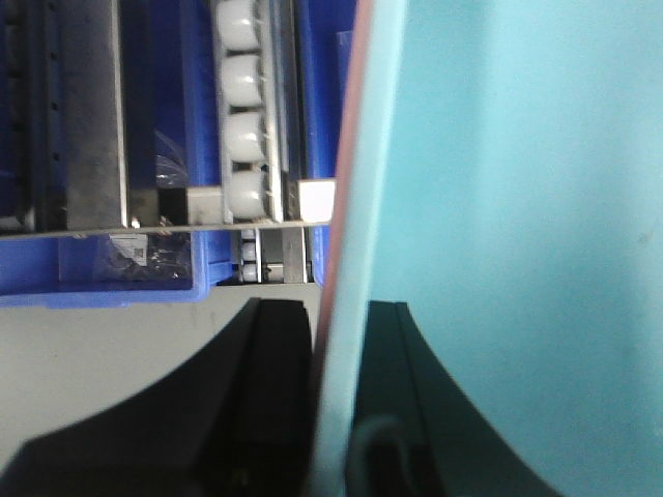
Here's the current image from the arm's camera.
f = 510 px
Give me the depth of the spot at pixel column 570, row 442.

6.8 in

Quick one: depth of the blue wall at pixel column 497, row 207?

6.7 in

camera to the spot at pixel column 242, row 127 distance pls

12.8 in

